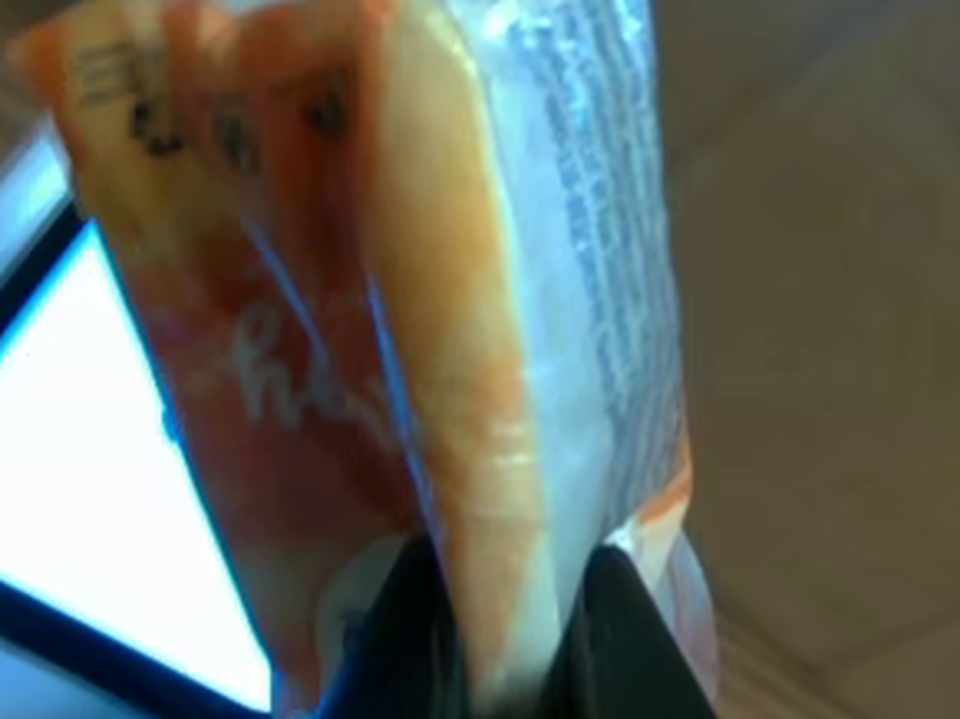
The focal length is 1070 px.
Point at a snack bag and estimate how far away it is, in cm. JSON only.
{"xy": [354, 113], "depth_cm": 7.2}
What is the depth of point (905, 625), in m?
0.294
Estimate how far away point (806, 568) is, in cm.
29.3
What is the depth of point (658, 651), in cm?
7.1
